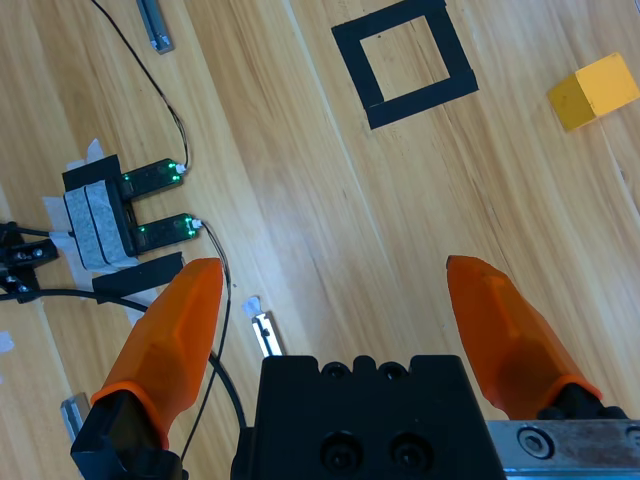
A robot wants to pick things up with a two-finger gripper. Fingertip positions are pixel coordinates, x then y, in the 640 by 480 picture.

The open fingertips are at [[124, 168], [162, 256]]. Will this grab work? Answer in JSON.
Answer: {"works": true}

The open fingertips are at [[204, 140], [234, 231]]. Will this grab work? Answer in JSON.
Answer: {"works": false, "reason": "misses"}

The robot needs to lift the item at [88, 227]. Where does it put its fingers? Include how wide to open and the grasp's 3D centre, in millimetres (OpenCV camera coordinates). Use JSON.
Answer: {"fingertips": [[123, 171], [152, 264]], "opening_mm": 90, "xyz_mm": [-166, -28, 356]}

